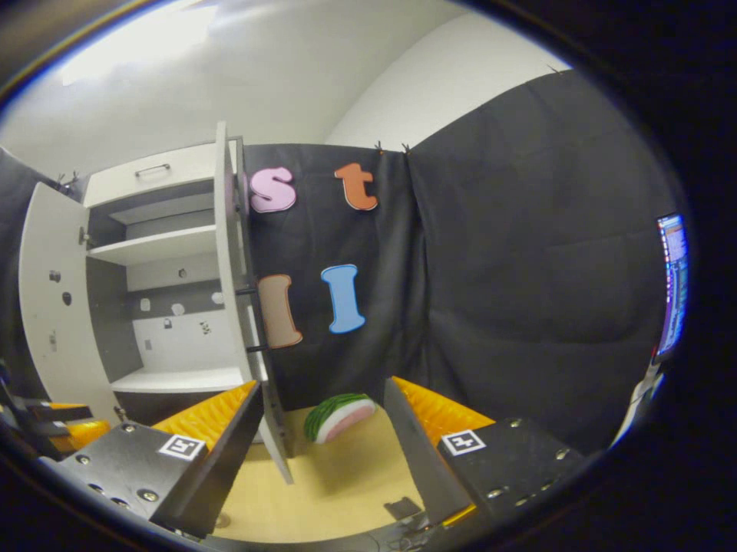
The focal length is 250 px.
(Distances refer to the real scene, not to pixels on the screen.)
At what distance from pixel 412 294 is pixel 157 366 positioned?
1.14 m

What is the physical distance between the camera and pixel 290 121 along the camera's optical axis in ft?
6.66

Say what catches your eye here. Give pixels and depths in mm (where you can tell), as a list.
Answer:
- lit monitor (672, 284)
- watermelon slice (338, 414): 704 mm

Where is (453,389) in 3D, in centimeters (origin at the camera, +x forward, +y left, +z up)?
(104.8, -44.4, -61.8)

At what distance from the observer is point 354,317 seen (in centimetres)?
101.9

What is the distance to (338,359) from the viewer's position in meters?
0.99

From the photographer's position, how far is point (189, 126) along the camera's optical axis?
1453 mm

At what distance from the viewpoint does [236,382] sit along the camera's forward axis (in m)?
0.53

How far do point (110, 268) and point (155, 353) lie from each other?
1.268ft

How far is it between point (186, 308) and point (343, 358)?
67.6 centimetres

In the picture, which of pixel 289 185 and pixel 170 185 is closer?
pixel 170 185

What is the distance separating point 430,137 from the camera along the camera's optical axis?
3.518 ft

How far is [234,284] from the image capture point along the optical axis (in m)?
0.31

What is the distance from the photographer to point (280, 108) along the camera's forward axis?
69.55 inches

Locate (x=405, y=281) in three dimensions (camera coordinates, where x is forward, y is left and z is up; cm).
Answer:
(112.4, -17.3, -2.9)

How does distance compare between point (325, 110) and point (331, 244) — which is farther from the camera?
point (325, 110)

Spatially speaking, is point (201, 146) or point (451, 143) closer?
point (201, 146)

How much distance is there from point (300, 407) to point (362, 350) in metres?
0.40
